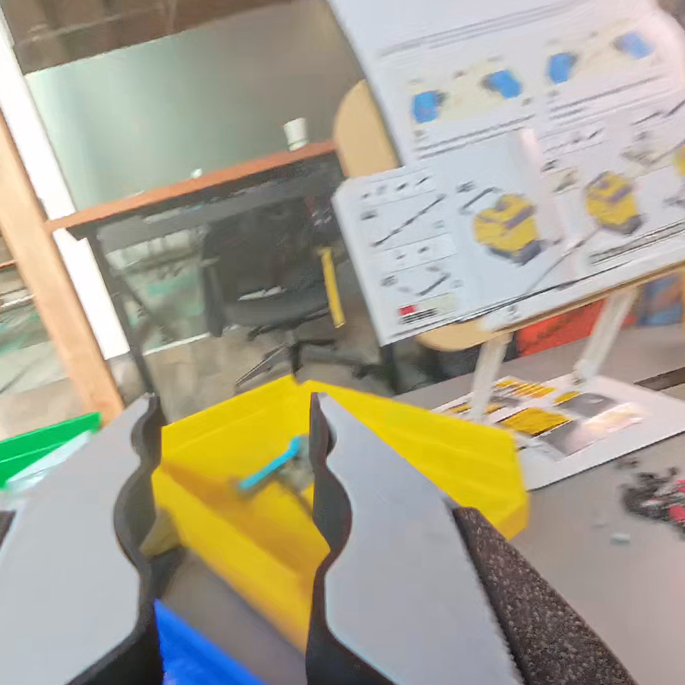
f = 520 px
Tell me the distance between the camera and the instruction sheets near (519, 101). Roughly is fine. Roughly 535 millimetres
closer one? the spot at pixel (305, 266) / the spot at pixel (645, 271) The spot at pixel (645, 271)
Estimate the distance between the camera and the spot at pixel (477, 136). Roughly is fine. Roughly 512 millimetres
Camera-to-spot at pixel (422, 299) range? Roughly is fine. Roughly 459 millimetres
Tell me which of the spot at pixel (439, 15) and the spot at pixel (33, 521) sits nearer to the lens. The spot at pixel (33, 521)
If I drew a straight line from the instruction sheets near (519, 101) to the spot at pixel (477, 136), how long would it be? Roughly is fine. Roughly 53 millimetres
